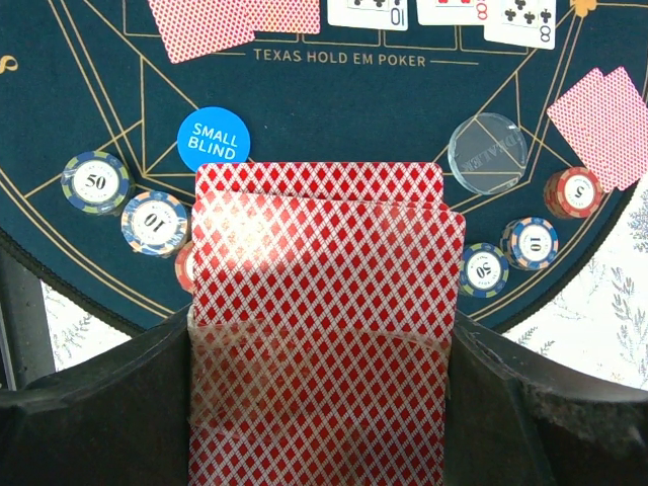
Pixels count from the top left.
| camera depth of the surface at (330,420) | 105 mm |
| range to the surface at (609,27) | 370 mm |
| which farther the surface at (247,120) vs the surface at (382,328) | the surface at (247,120) |
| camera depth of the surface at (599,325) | 366 mm |
